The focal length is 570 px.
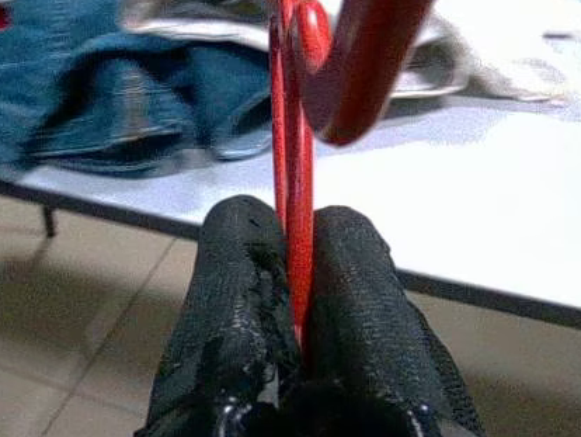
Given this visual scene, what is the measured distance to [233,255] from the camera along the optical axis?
0.236ft

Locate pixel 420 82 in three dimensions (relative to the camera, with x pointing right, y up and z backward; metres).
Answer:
(0.092, 0.097, -0.410)

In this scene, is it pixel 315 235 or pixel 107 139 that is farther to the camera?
pixel 107 139

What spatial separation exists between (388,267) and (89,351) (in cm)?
106.3

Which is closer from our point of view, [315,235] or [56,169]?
[315,235]

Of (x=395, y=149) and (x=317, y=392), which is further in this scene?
(x=395, y=149)

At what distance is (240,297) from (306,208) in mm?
21

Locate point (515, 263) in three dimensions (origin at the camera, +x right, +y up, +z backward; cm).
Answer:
(12.0, -2.4, -31.7)

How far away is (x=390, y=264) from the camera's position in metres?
0.08

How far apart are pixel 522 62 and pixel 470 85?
0.04 meters

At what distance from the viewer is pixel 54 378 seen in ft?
3.24

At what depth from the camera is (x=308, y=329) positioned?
0.241ft

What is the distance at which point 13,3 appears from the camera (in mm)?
385

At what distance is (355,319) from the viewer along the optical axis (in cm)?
6.6

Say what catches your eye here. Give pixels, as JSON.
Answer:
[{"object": "wire", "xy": [288, 137]}]

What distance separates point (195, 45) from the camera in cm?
35.3

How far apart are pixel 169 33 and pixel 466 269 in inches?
8.84

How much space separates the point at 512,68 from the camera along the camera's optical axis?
43.6cm
